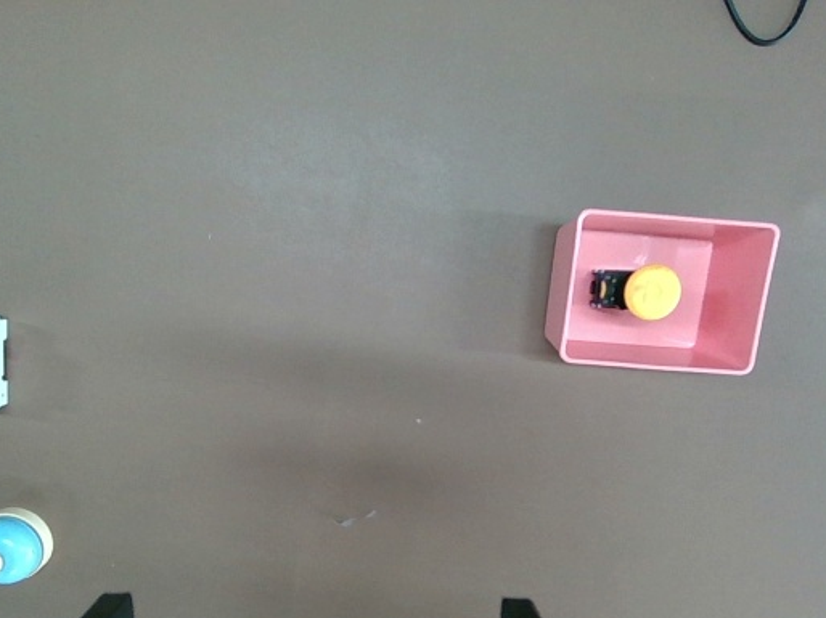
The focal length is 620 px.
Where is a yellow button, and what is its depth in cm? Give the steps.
Position in the image: (651, 288)
Edges: (624, 292), (680, 292)
Apparent size = 680 − 624 = 56 px
True size ≈ 3.9 cm
Distance = focal length × true size / apparent size = 620 × 3.9 / 56 = 43.2 cm
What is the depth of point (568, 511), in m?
0.55
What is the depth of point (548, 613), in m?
0.57
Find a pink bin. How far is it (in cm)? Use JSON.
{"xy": [722, 257], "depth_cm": 48.9}
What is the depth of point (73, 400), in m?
0.53
